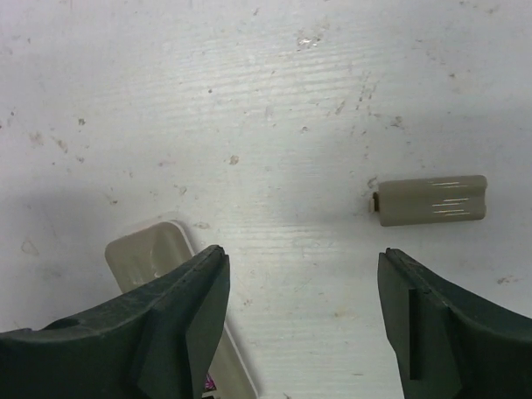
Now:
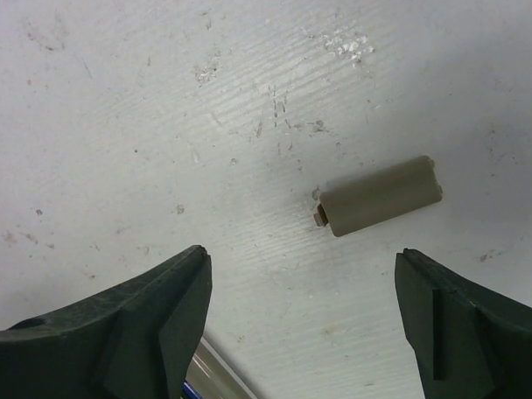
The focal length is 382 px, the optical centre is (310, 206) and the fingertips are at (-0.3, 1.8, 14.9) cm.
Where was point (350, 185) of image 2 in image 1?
[410, 183]
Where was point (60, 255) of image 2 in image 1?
[87, 171]
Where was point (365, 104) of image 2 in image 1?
[444, 114]
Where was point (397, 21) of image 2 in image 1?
[497, 52]
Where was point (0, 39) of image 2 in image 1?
out of view
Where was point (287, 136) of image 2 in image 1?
[364, 122]
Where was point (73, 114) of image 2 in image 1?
[158, 36]
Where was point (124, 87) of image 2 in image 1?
[222, 27]
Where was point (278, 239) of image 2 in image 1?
[321, 214]
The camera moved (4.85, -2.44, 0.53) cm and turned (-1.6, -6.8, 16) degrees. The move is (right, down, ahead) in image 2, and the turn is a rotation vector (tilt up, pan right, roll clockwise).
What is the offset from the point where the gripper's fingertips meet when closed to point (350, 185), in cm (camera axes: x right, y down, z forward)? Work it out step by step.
Match in image 1: (410, 183)
Lens distortion: small
Without the rotation = (410, 183) rotated by (1.6, 6.8, -16) degrees = (448, 137)
Parallax in x = 448 - 350 = 98 px
Pixels from centre = 448 - 310 = 138 px
Depth = (focal length · move right - pixels from centre · move ahead) / parallax = (382 · 4.85 - 138 · 0.53) / 98 = (1852.7 - 73.14) / 98 = 1779.56 / 98 = 18.2 cm
Right of the camera = (x - centre x) · depth / focal length = (350 - 310) · 18.2 / 382 = 1.9 cm
Down from the camera = (y - centre y) · depth / focal length = (185 - 206) · 18.2 / 382 = -1.0 cm
From the fingertips = (right, down, depth) - fingertips = (1.9, -1.0, 18.2) - (-0.3, 1.8, 14.9) = (2.2, -2.8, 3.3) cm
Between the fingers? no
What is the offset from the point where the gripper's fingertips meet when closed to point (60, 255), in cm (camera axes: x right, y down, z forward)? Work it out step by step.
Match in image 1: (87, 171)
Lens distortion: small
Without the rotation = (87, 171) rotated by (1.6, 6.8, -16) degrees = (141, 216)
Parallax in x = 141 - 60 = 81 px
Pixels from centre = 141 - 310 = -169 px
Depth = (focal length · move right - pixels from centre · move ahead) / parallax = (382 · 4.85 - (-169) · 0.53) / 81 = (1852.7 - (-89.57)) / 81 = 1942.27 / 81 = 24.0 cm
Right of the camera ≈ -15.9 cm
Down from the camera ≈ 3.1 cm
From the fingertips = (right, down, depth) - fingertips = (-15.9, 3.1, 24.0) - (-0.3, 1.8, 14.9) = (-15.6, 1.3, 9.1) cm
Between the fingers? no
